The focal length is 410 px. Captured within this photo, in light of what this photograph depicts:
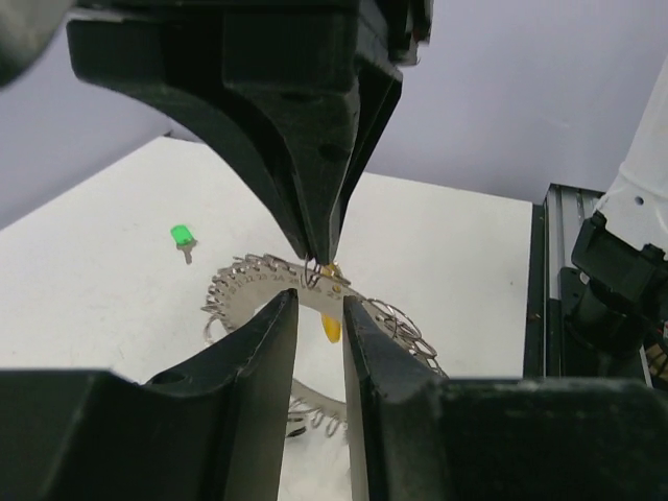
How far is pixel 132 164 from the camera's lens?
2.390ft

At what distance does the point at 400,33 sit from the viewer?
107 millimetres

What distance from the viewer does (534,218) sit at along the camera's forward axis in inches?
23.17

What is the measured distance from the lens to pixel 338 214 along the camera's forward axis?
0.16m

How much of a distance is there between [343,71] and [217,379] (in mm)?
58

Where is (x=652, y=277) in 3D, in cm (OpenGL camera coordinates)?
(24.7, -1.7, -31.2)

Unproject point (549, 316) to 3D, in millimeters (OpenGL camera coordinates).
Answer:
(235, -67, -441)

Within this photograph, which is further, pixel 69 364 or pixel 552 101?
pixel 552 101

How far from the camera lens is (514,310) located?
1.484ft

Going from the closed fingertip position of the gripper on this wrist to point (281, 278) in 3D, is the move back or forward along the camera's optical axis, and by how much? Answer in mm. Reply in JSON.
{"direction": "forward", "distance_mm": 42}

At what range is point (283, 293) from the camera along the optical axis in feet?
0.47

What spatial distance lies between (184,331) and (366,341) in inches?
15.03

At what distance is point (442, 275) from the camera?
49.6cm

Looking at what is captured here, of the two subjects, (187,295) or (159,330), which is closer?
(159,330)

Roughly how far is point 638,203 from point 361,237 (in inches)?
12.35

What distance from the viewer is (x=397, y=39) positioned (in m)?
0.11

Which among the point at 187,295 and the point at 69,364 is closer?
the point at 69,364

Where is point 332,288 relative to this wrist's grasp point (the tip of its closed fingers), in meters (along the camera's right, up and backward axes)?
(0.005, 0.002, -0.036)

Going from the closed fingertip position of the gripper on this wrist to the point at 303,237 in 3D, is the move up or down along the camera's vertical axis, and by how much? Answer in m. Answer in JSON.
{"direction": "up", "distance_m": 0.024}

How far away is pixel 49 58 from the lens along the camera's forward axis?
1.968 ft

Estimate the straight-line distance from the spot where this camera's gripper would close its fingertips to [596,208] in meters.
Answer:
0.31

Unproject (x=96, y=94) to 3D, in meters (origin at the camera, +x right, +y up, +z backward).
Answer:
(-0.397, 0.271, -0.684)

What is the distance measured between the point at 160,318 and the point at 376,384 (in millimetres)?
429

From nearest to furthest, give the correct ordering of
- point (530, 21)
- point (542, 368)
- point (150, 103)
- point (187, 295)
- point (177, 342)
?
point (150, 103) < point (542, 368) < point (177, 342) < point (187, 295) < point (530, 21)

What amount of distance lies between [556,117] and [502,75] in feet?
0.32

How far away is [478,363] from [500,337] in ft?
0.14

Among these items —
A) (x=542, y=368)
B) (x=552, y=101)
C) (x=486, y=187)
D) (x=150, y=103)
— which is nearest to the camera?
(x=150, y=103)
